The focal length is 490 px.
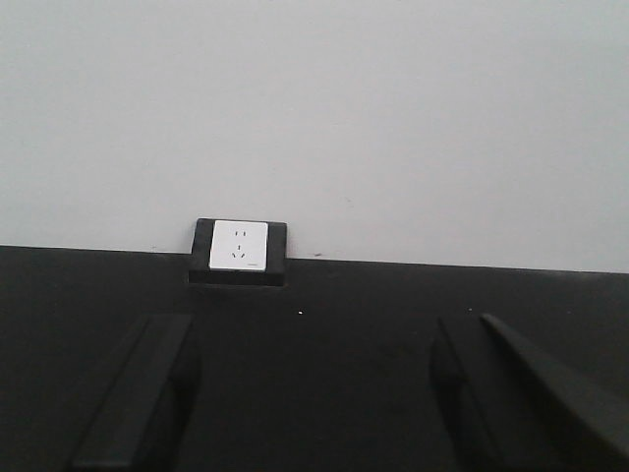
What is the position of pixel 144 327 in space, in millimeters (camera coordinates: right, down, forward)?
(-37, 24, 107)

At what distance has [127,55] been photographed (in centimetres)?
69.0

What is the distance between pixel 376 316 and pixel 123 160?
0.45 meters

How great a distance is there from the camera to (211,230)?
77.2 cm

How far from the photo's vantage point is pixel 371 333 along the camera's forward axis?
66.3 cm

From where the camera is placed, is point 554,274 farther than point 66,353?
Yes

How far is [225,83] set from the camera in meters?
0.71

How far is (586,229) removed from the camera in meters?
0.83

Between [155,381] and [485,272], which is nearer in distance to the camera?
[155,381]

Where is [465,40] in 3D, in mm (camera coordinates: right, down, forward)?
(214, -253, 700)

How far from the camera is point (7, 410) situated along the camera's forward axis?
1.660 feet

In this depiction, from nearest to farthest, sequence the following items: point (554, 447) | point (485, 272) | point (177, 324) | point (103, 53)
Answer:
point (554, 447), point (177, 324), point (103, 53), point (485, 272)

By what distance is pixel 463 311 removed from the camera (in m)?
0.73

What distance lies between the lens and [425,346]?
65.0cm

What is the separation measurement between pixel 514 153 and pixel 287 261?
402mm

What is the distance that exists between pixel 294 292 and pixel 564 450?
674 mm

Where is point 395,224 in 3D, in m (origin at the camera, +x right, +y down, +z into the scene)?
(0.135, 0.011, 0.814)

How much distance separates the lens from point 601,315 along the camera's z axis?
29.19 inches

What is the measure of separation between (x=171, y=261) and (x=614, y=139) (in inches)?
28.57

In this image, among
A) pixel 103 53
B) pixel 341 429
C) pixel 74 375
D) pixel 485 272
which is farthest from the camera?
pixel 485 272

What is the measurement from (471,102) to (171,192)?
1.581 ft

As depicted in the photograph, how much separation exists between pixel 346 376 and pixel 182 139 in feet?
1.38

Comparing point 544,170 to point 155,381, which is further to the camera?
point 544,170
